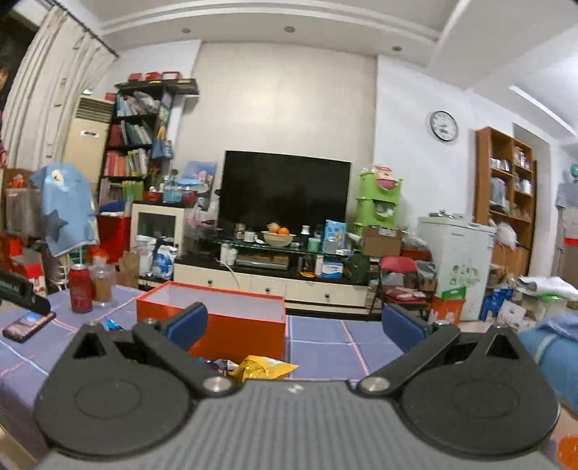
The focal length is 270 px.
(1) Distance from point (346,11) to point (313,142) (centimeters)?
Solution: about 138.0 centimeters
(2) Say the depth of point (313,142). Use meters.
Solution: about 2.383 meters
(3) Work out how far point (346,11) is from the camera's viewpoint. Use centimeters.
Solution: about 177.3 centimeters
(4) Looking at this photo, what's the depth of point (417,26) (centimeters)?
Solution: about 178.1 centimeters
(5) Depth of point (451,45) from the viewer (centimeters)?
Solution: about 167.5 centimeters
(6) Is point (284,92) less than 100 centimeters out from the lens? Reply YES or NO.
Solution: NO
